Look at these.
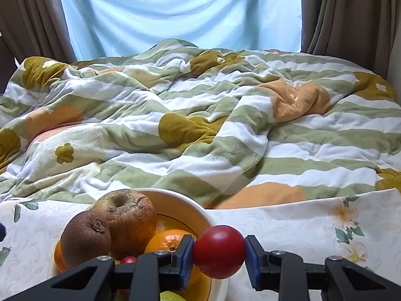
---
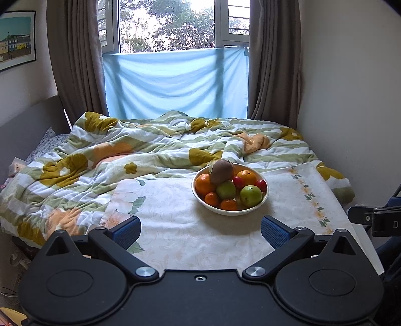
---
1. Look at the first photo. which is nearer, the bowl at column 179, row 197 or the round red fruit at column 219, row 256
round red fruit
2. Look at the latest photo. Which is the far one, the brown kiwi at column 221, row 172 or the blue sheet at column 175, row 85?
blue sheet
